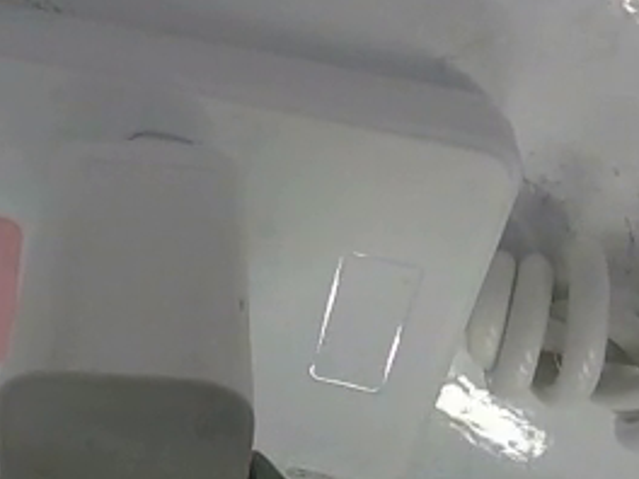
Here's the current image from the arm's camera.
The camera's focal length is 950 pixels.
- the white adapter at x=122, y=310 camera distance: 0.116 m
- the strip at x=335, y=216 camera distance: 0.173 m
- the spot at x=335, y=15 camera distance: 0.188 m
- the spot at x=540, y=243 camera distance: 0.208 m
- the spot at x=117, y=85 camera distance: 0.163 m
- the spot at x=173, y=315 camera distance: 0.117 m
